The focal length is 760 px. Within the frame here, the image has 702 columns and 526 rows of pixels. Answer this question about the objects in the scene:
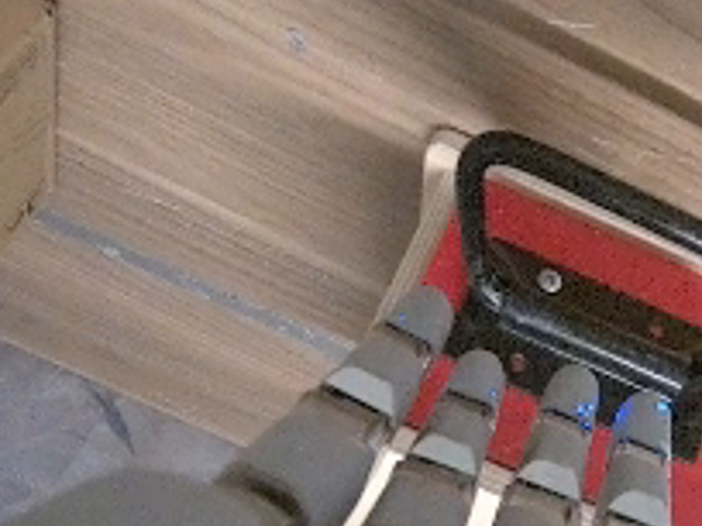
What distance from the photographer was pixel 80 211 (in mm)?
460

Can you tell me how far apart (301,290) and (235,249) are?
0.035 m

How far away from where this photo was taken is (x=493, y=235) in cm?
25.5

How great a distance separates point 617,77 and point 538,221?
52 mm

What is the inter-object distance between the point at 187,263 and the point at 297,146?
0.484ft

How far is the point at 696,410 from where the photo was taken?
21.8 centimetres

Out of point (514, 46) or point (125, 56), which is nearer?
point (514, 46)

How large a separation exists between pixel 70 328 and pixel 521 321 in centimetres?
46.6

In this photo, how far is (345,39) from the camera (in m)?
0.271

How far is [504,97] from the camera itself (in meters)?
0.252

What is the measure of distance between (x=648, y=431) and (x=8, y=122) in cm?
27.5

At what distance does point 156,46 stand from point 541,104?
14.8cm

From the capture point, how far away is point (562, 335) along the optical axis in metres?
0.227

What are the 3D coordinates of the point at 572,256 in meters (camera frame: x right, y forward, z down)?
(0.074, 0.250, -0.003)

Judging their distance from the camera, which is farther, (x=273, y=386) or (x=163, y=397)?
(x=163, y=397)

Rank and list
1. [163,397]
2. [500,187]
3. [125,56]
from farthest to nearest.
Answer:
1. [163,397]
2. [125,56]
3. [500,187]

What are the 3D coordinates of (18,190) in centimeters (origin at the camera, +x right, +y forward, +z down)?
(-13.7, 39.9, -2.4)

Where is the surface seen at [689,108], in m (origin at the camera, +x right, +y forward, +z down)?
(0.099, 0.217, -0.043)

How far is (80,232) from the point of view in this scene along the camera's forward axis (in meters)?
0.482

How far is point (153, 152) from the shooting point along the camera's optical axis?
0.383 meters

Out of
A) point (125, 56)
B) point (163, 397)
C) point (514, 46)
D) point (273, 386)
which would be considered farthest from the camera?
point (163, 397)

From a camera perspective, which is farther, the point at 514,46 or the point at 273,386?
the point at 273,386

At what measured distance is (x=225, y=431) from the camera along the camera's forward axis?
67.3 cm
